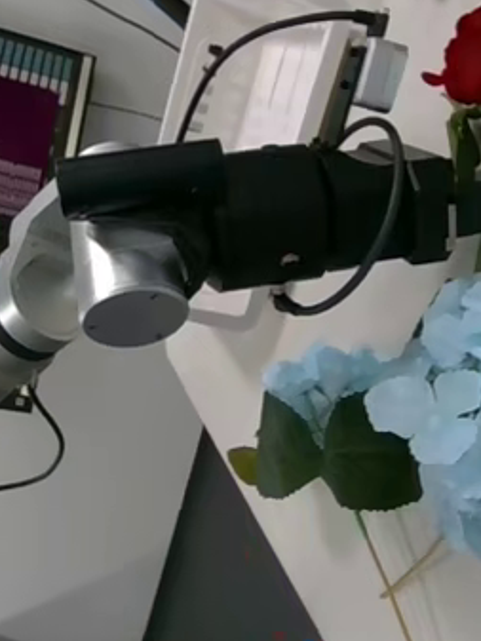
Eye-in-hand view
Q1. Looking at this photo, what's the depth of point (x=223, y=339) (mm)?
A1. About 966 mm.

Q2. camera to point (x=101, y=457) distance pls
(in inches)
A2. Estimated at 114.0 in.

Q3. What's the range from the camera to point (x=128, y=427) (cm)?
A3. It's roughly 288.6 cm from the lens.

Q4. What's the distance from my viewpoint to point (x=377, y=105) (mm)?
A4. Its depth is about 441 mm.

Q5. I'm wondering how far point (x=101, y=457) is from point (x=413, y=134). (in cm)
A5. They're about 246.1 cm apart.

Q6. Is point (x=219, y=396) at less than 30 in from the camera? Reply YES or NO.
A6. NO

